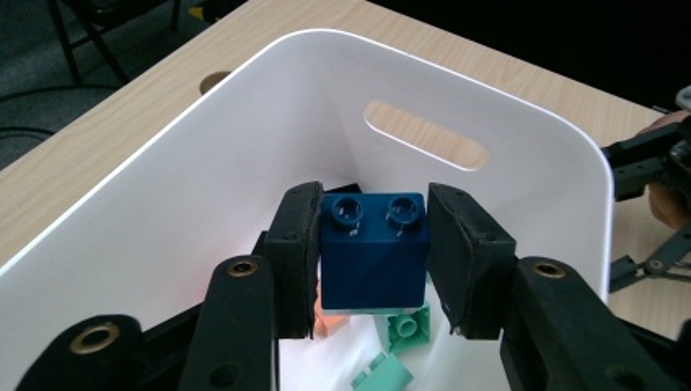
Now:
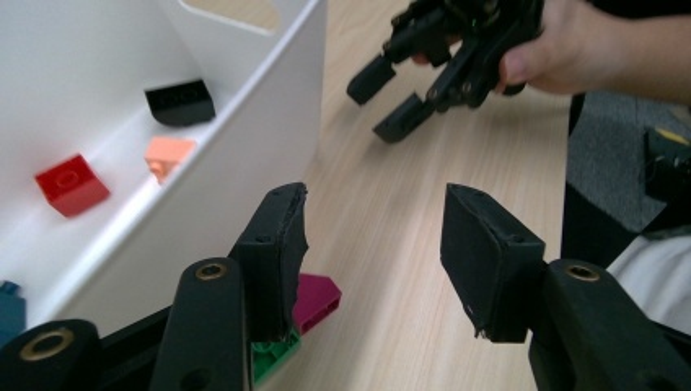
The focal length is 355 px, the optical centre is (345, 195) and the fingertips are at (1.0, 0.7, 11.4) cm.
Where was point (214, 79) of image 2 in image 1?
[370, 183]
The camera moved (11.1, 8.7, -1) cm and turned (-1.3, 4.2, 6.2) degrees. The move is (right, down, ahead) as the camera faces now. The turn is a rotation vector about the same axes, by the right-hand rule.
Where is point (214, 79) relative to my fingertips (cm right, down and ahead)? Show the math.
In image 1: (370, 183)
Lens distortion: small
With the camera's turn undone = (370, 183) rotated by (1.3, -4.2, -6.2) degrees = (342, 174)
Disparity in x = 342 - 214 = 128 px
Pixels from centre = 342 - 345 = -3 px
Depth = (focal length * move right - pixels from centre * move ahead) / disparity = (355 * 11.1 - (-3) * (-1)) / 128 = (3940.5 - 3) / 128 = 3937.5 / 128 = 30.8 cm
Right of the camera ~ -11.5 cm
Down from the camera ~ -10.2 cm
Offset = (right, down, depth) - fingertips = (-11.5, -10.2, 30.8) - (1.0, 0.7, 11.4) = (-12.5, -10.9, 19.4) cm
Would closing now pinch that exact spot? no
